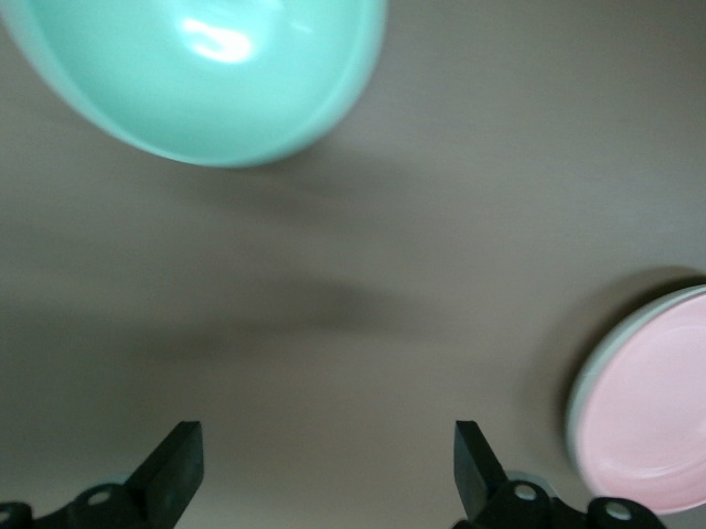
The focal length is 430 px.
Give me the depth of the pink plate at pixel (651, 409). A rough figure will do. Approximately 33 cm.
From the camera, how far is the spot at (494, 364)? A rough figure will do. Depth: 32 cm.
Length of the straight line joining the spot at (298, 260) and the pink plate at pixel (651, 409)? A rough figure will do. About 30 cm, straight-line.
does the spot at (469, 252) sit further than 10 cm away from the lens
Return a boolean. True
Please report the distance between the lens and the spot at (163, 431). A rough figure will do. Looks like 29 cm.
Is the spot at (389, 430) nearer the camera than the spot at (298, 260) is? Return a boolean. False
